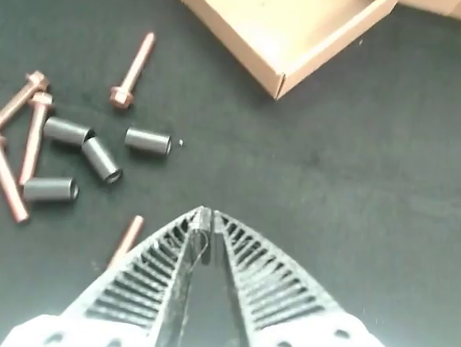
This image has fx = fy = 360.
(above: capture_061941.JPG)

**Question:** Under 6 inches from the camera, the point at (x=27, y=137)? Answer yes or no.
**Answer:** no

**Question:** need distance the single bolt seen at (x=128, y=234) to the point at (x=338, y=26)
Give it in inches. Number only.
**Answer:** 10.5

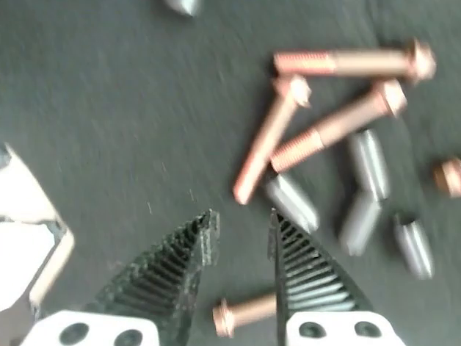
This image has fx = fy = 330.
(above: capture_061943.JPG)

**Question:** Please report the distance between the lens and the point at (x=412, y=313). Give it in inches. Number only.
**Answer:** 9.3

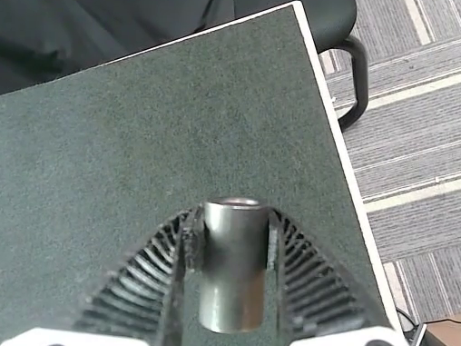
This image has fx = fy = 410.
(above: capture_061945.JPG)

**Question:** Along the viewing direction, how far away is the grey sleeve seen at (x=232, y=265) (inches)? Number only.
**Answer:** 5.0

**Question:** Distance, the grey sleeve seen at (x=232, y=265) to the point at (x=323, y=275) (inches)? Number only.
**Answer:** 1.3

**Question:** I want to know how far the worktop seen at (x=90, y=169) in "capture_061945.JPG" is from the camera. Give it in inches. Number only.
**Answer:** 11.4

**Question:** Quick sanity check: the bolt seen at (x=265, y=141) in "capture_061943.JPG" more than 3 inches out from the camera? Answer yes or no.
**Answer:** yes

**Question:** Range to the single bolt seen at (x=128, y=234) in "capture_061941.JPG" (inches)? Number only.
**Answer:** 11.0

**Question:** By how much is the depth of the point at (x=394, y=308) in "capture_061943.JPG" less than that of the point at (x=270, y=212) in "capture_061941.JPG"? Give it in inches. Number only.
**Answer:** 2.2

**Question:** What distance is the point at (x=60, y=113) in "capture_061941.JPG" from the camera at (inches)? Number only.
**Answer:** 12.2

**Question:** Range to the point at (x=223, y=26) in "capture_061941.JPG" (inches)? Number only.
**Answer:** 12.0

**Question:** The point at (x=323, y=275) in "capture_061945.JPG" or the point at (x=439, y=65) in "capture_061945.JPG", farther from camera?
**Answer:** point at (x=439, y=65) in "capture_061945.JPG"

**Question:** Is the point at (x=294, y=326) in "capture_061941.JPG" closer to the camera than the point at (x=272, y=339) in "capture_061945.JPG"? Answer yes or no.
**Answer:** yes

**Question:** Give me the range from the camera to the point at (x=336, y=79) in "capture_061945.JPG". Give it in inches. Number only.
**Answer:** 36.5

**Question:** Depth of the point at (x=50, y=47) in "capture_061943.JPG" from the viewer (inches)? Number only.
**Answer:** 7.0

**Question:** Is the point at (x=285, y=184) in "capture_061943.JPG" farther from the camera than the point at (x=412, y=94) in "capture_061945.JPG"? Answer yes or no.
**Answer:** no

